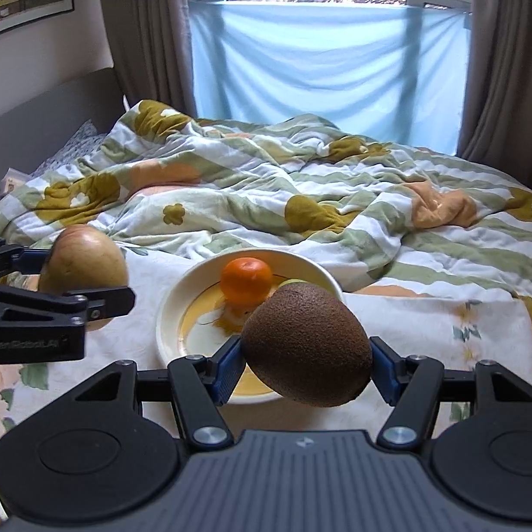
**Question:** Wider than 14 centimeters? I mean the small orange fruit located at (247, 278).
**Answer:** No.

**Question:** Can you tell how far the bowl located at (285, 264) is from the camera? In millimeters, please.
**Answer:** 375 millimeters.

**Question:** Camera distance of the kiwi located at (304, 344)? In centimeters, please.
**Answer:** 10.9 centimeters.

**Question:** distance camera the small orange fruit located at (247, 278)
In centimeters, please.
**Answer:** 32.8 centimeters.

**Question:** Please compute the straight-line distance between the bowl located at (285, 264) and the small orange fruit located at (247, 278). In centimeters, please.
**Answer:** 6.2 centimeters.

